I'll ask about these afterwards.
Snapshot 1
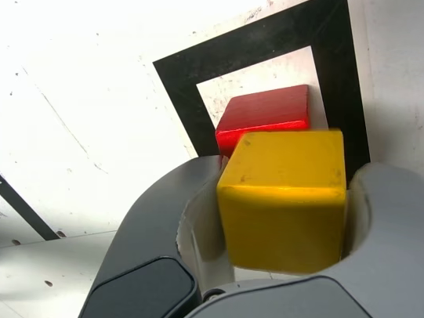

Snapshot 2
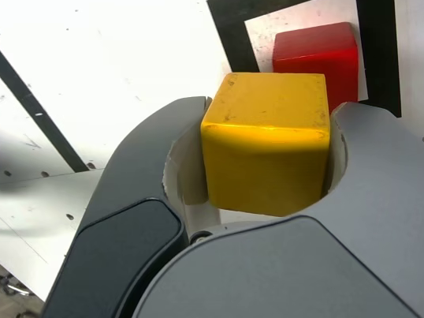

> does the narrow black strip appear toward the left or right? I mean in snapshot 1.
left
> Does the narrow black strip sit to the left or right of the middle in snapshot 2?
left
